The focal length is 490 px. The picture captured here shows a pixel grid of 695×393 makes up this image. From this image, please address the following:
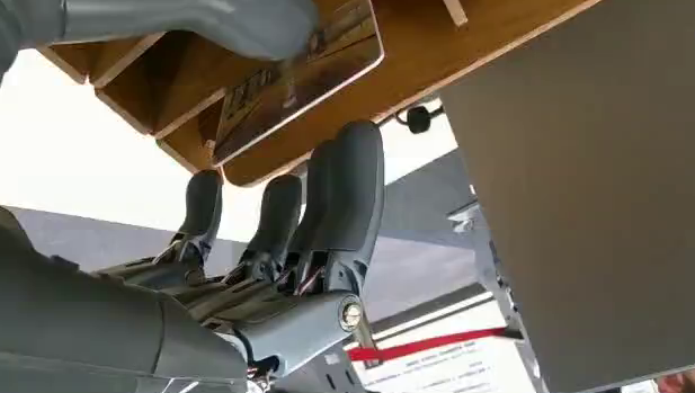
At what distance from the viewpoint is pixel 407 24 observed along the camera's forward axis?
159 millimetres

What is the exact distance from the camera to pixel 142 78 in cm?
16.0

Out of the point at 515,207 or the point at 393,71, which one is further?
the point at 515,207

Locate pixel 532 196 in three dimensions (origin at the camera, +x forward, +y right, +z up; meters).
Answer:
(0.276, 0.102, 0.000)

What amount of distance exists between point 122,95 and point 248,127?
0.053 meters

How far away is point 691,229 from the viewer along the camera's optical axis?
0.230 m

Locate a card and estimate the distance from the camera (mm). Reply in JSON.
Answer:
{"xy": [300, 74], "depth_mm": 130}

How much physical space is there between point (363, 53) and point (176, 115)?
7.2cm

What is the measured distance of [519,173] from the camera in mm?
286

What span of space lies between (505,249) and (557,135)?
7.2 cm

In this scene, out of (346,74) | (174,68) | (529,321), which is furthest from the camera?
(529,321)

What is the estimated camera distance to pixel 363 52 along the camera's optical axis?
11.7cm

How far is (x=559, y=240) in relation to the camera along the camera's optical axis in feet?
0.852

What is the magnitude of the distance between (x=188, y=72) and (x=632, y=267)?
0.705ft

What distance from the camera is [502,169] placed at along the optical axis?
29.3cm

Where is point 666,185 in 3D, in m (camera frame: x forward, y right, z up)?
(0.243, 0.153, 0.005)

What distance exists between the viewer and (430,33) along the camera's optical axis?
0.154 meters
